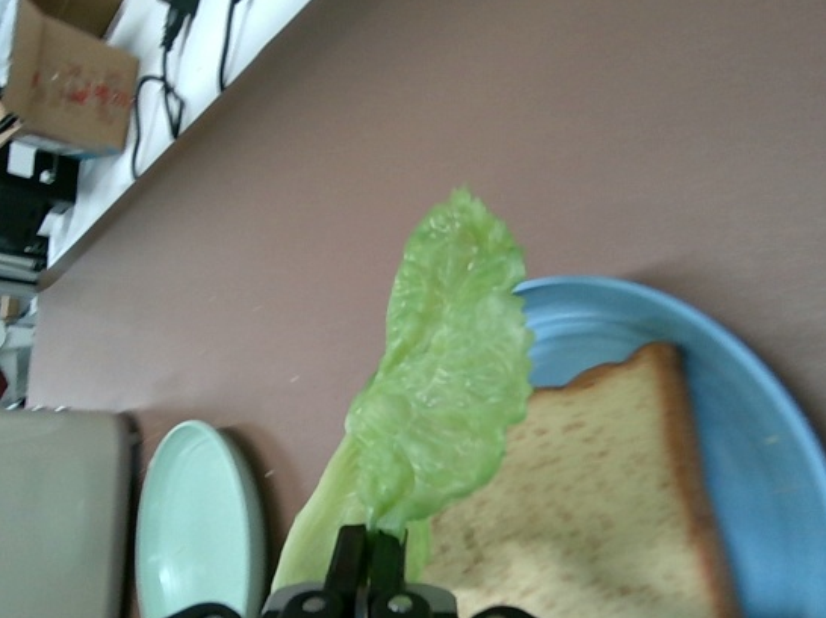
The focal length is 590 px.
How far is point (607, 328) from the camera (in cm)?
22.8
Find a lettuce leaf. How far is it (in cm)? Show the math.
Position in the image: (428, 422)
Opposite edges: (365, 388), (504, 444)
Size in the image = √((504 - 365)² + (444 - 388)²) = 150 px
Actual size ≈ 3.7 cm
Distance = focal length · actual size / size in the image = 590 · 3.7 / 150 = 14.6 cm
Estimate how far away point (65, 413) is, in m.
0.580
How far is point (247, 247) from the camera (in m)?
0.475
